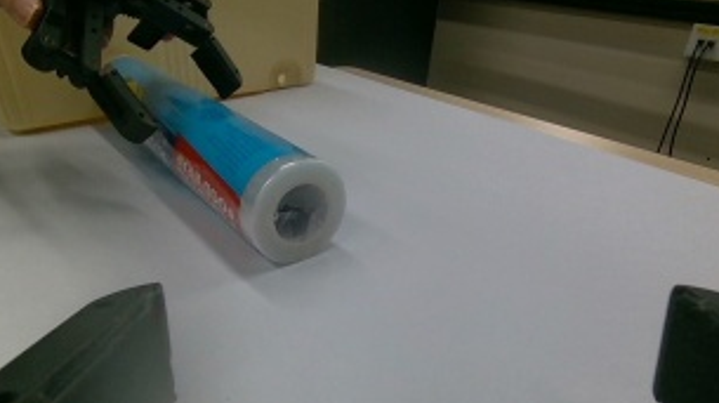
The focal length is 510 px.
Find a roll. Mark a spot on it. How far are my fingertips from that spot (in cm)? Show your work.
Where the fingertips would meet: pixel (405, 298), depth ≈ 11.2 cm
Roll: pixel (269, 187), depth ≈ 25.3 cm
Forward = object depth − fingertip depth = 25.3 − 11.2 = 14.1 cm
Right of the fingertips ≈ -5.5 cm
Down from the fingertips ≈ -4.6 cm
Total distance = √(forward² + right² + down²) = √(14.1² + (-5.5)² + (-4.6)²) = 15.8 cm
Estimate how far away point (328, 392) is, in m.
0.206
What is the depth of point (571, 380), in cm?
21.3
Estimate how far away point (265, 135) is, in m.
0.284
